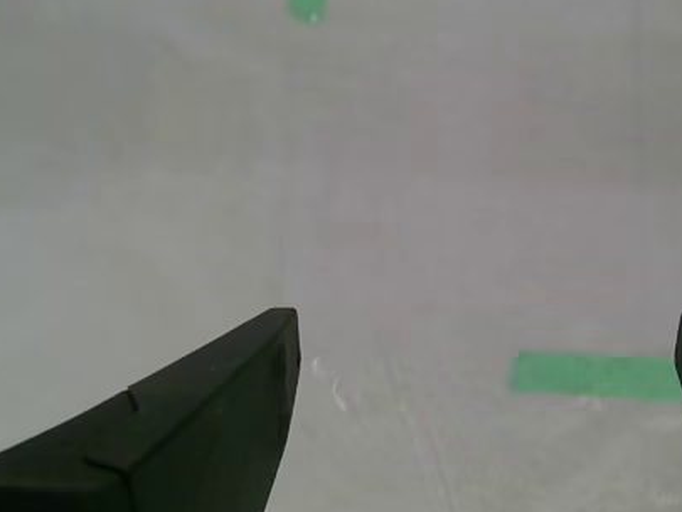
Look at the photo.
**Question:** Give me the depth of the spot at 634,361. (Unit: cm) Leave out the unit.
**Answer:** 29

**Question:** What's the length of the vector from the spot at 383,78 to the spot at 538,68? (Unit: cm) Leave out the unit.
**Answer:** 8

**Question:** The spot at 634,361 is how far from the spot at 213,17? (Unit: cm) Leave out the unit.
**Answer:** 27

